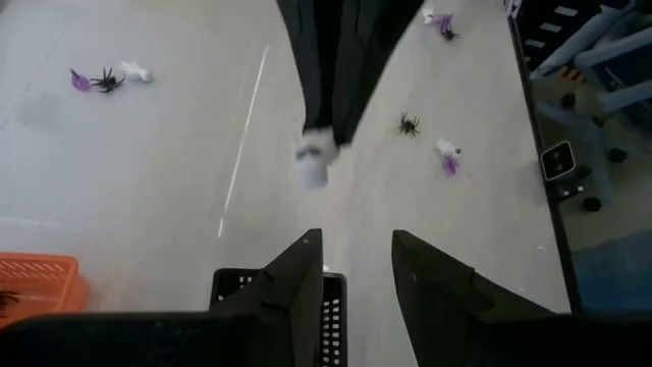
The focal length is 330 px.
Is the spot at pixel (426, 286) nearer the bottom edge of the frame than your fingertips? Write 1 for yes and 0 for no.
1

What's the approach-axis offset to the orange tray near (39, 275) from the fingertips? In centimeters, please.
approximately 13.5 centimeters

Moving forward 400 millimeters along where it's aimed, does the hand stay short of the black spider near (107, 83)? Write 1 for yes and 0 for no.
0

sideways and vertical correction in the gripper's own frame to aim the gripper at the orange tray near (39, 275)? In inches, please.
10.0 inches left / 4.3 inches down

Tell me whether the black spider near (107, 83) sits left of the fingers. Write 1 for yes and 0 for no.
1

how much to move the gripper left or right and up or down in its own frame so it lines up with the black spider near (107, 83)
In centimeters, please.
26.6 centimeters left / 3.9 centimeters up

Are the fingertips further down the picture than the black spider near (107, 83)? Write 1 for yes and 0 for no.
1

